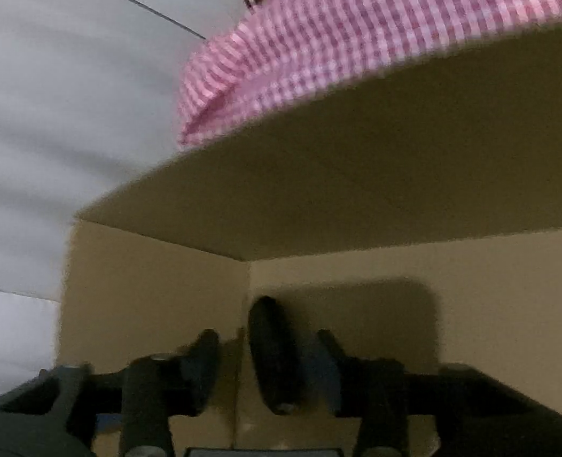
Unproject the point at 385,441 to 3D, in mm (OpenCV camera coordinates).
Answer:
(19, 37, 61)

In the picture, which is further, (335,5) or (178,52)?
(178,52)

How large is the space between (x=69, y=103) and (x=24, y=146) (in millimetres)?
184

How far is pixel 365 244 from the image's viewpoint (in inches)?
6.85

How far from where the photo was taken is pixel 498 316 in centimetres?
13.4

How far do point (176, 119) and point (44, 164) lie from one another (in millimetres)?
459

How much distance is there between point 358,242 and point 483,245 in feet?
0.179

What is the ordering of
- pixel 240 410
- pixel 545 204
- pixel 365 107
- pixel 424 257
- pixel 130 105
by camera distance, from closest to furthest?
1. pixel 365 107
2. pixel 545 204
3. pixel 424 257
4. pixel 240 410
5. pixel 130 105

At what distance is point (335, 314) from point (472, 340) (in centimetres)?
6.8

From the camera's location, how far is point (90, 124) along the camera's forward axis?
3.356ft

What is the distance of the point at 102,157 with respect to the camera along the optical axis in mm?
1055

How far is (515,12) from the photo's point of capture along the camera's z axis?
0.481ft

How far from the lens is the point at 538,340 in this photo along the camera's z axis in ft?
0.396

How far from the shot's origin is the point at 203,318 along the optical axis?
0.655 feet

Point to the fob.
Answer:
[273, 355]

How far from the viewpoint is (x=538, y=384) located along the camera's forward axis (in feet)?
0.382

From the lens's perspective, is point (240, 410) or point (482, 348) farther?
point (240, 410)

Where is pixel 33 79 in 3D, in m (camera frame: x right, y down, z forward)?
(-0.673, -0.421, 0.889)
